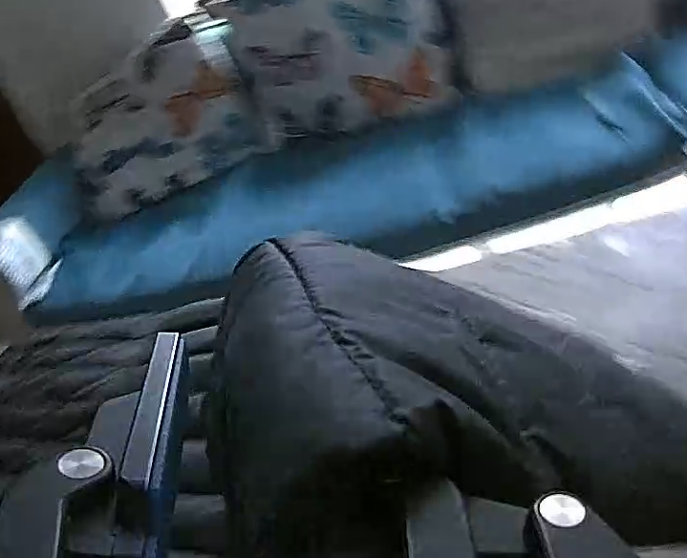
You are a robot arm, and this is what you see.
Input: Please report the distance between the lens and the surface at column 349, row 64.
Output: approx. 158.9 cm
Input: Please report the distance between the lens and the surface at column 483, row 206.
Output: approx. 121.3 cm
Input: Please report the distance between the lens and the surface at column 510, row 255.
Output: approx. 50.3 cm
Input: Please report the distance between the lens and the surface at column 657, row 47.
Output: approx. 137.9 cm
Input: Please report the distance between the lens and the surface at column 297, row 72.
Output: approx. 163.3 cm
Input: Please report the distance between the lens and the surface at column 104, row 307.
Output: approx. 137.6 cm
